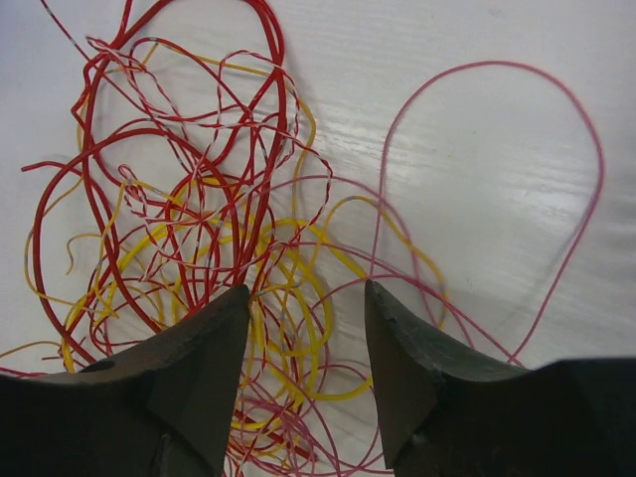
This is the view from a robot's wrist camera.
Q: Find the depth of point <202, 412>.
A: It's about 88 mm away.
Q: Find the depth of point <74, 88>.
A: It's about 226 mm away.
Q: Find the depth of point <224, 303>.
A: It's about 119 mm away.
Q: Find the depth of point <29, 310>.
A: It's about 267 mm away.
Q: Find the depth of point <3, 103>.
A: It's about 250 mm away.
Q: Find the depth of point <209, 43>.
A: It's about 191 mm away.
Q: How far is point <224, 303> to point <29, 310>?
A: Looks like 228 mm.
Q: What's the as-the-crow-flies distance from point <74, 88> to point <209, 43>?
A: 96 mm or so.
